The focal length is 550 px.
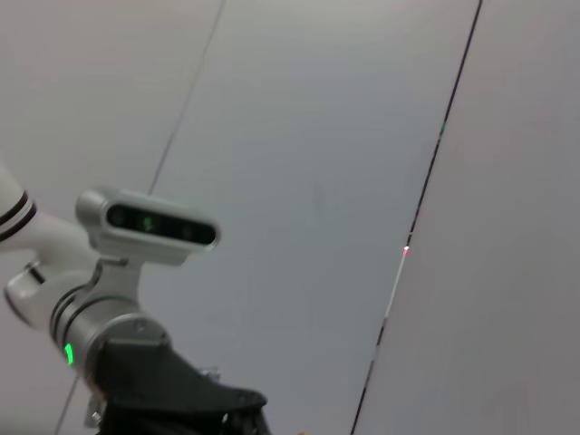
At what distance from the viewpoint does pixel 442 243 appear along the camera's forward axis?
0.856 meters

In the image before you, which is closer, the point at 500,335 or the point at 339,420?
the point at 500,335

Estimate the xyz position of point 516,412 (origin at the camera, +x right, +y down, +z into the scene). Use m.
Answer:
(0.252, 0.223, 0.636)

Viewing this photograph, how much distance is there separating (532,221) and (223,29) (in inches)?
19.95

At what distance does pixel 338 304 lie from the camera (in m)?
0.875

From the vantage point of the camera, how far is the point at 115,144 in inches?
29.66

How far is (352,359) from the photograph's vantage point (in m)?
0.883

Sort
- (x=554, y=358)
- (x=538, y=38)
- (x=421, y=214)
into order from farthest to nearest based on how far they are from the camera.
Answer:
(x=421, y=214)
(x=538, y=38)
(x=554, y=358)

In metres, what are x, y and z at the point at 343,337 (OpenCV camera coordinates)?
(0.075, 0.190, 0.877)

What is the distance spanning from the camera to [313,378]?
33.82 inches

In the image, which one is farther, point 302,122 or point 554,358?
point 302,122

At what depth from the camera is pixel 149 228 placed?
408 millimetres

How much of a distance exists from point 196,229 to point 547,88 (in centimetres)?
57.1

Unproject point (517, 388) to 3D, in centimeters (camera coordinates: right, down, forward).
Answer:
(25.8, 19.8, 64.5)

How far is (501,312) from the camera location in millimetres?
705

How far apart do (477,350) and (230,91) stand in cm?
49.9

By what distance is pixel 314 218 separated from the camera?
86.1 centimetres

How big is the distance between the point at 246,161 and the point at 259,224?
9.6 centimetres

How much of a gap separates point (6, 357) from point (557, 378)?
660 mm

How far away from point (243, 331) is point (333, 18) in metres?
0.507

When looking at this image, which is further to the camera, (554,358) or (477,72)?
(477,72)

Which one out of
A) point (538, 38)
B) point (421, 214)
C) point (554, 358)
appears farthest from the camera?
point (421, 214)

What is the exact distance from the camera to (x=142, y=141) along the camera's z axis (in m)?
0.766
